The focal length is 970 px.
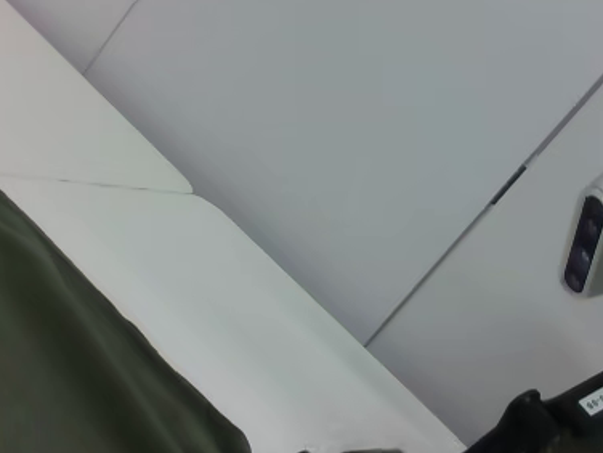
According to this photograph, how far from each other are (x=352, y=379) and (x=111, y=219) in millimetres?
221

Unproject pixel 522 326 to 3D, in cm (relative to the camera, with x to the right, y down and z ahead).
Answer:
(18.7, 8.5, 84.5)

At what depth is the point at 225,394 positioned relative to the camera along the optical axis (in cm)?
57.1

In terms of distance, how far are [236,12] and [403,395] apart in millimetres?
392

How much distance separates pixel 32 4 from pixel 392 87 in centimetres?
39.3

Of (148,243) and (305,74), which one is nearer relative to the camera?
(148,243)

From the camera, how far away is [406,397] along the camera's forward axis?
31.60 inches

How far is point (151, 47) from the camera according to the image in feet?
3.14

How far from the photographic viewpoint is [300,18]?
0.91 metres

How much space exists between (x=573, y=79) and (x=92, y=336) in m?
0.52

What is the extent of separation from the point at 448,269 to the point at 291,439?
0.32 metres

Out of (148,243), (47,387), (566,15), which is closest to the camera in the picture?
(47,387)

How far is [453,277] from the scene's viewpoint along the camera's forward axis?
86.4cm

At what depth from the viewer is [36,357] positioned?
45.2 centimetres

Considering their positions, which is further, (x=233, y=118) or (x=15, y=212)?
(x=233, y=118)

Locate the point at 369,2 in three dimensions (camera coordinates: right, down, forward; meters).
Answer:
(0.062, -0.204, 0.884)

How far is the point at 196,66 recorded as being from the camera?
94.2 centimetres

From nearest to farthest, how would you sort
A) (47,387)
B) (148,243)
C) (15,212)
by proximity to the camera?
(47,387) < (15,212) < (148,243)

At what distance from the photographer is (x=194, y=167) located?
37.12 inches

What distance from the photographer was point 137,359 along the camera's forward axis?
0.50 m

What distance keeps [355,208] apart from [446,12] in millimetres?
192

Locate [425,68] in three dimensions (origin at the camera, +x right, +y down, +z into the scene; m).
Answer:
(0.110, -0.141, 0.867)
